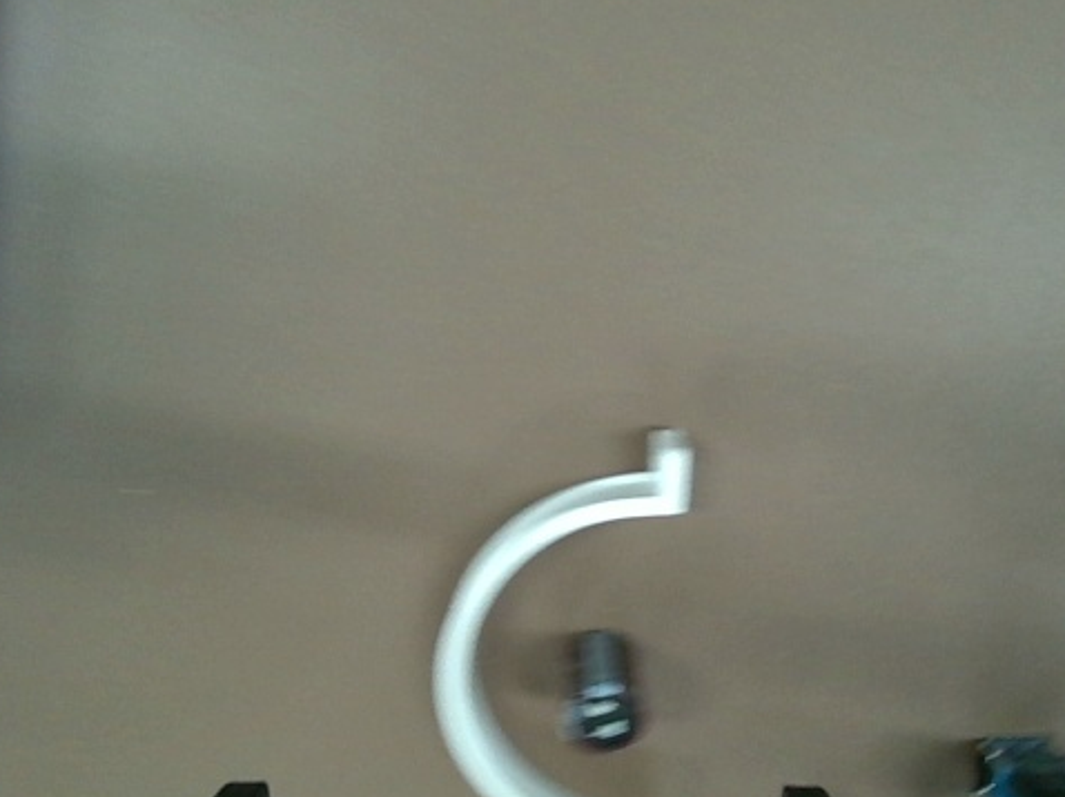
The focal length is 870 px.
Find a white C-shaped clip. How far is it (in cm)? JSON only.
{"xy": [457, 673], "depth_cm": 33.4}
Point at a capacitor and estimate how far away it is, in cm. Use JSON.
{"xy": [600, 691], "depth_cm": 31.3}
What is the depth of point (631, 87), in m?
0.291
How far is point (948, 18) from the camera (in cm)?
28.5
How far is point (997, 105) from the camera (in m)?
0.293
